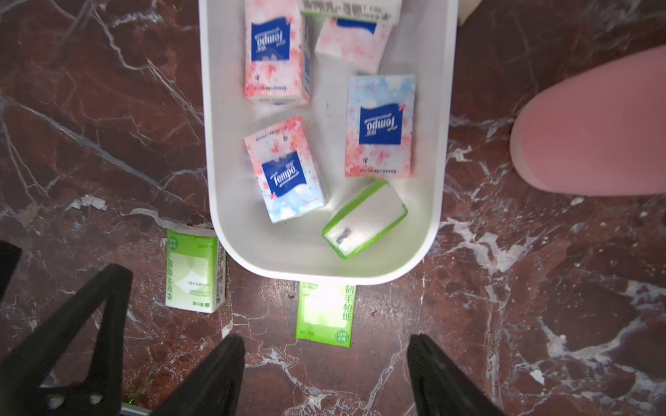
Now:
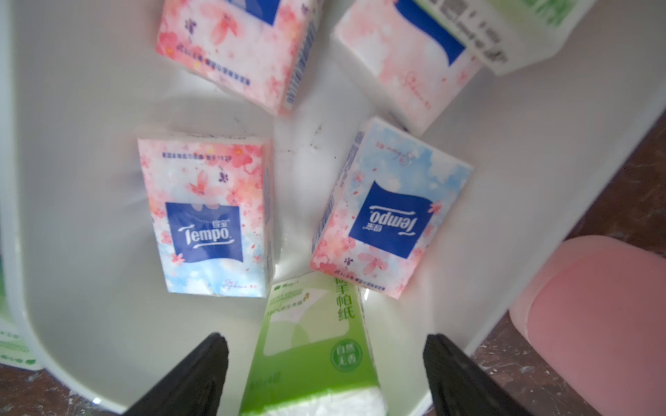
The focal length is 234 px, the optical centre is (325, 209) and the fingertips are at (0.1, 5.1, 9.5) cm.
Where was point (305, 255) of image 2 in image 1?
[345, 183]
